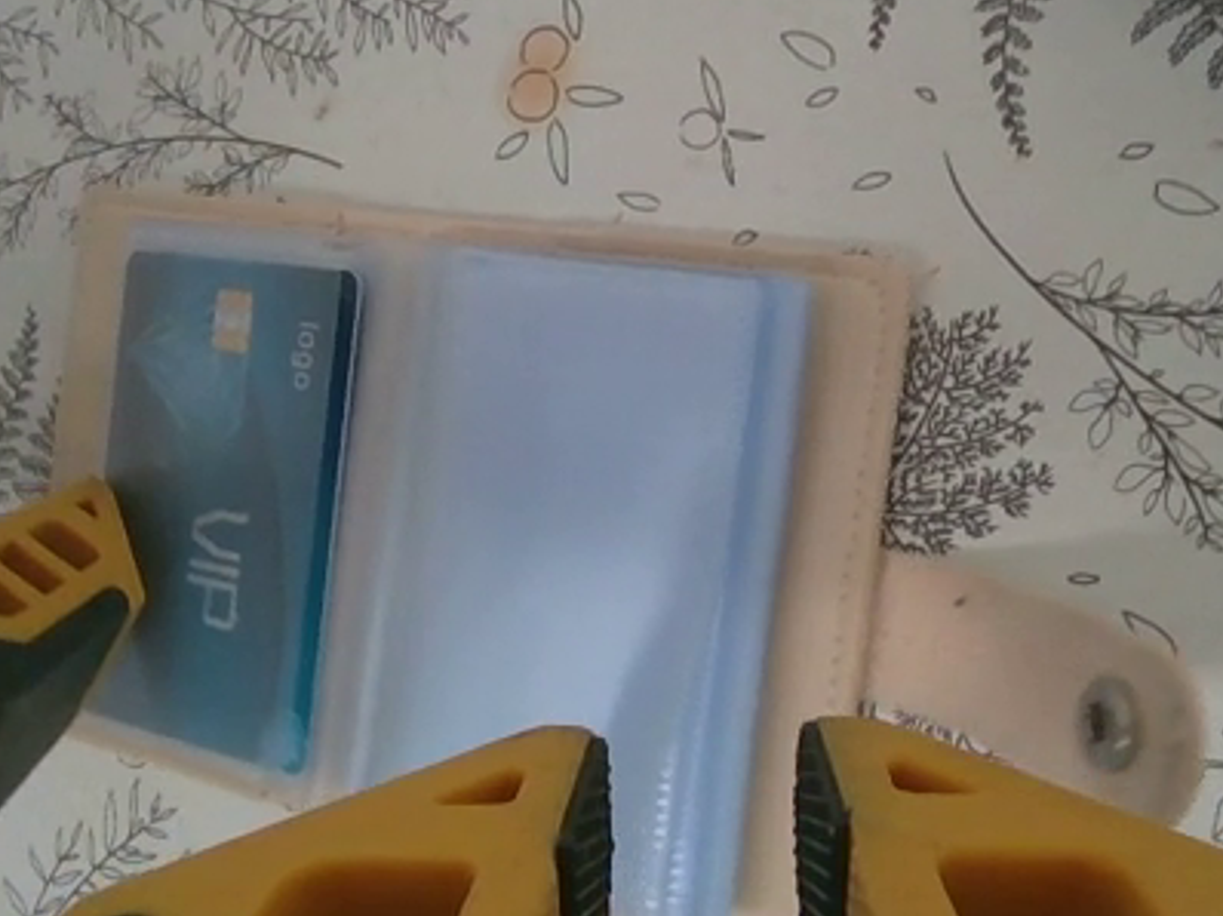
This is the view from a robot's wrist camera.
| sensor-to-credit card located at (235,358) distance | 8.5 in |
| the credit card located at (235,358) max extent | 3.4 in |
